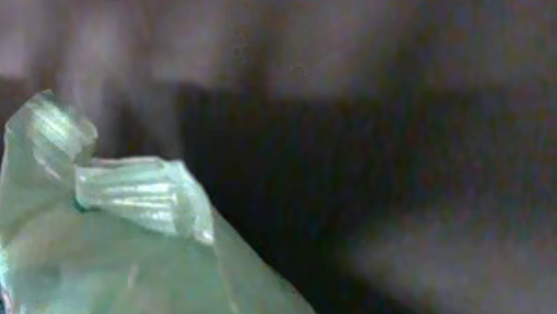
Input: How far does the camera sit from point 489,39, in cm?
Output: Maybe 7.9 cm.
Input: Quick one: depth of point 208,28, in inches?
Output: The camera is 3.6 in from point 208,28.
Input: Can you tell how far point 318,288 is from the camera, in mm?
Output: Close to 97 mm.
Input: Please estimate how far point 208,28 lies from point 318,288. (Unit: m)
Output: Around 0.044 m, point to point.
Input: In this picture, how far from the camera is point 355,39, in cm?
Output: It's about 8.4 cm away.
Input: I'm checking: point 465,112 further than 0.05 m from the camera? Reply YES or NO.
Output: YES
